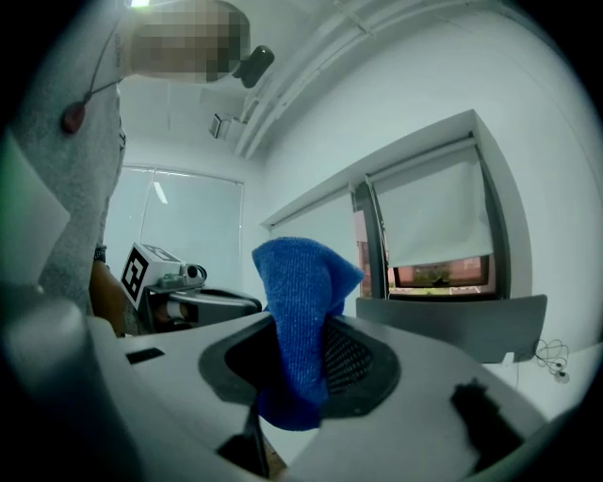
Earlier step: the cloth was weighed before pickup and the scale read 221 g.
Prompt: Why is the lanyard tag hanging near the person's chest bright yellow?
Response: It isn't yellow; it's dark red.

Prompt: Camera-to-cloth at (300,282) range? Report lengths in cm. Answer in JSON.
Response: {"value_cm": 9.8}

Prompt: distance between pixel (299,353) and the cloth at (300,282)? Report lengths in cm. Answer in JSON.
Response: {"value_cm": 5.2}

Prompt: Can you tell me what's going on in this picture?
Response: A gripper holds a blue cloth above a white table in a bright room, with a person standing at the left and windows with blinds behind.

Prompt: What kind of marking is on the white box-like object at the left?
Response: It has a black-and-white square marker pattern, like a fiducial tag.

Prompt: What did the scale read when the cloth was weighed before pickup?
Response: The scale read 221 g.

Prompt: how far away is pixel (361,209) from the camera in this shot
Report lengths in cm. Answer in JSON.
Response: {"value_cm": 97.9}

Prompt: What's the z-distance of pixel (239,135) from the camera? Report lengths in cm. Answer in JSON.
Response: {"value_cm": 165.6}

